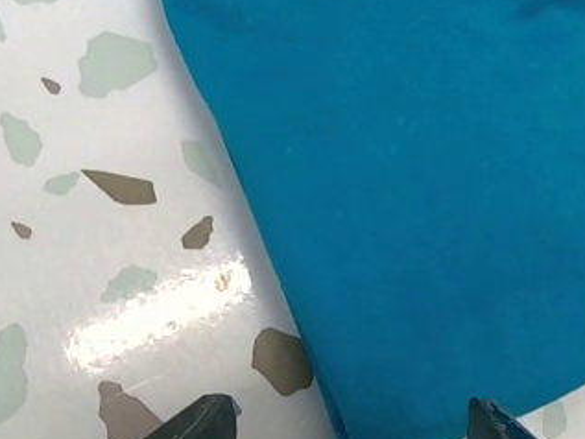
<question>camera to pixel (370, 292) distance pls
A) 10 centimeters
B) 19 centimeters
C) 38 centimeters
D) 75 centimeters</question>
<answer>B</answer>
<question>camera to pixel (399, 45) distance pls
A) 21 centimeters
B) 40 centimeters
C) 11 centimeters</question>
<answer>A</answer>
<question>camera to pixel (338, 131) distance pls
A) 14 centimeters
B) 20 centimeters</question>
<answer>B</answer>
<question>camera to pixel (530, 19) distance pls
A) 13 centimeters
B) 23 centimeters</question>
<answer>B</answer>
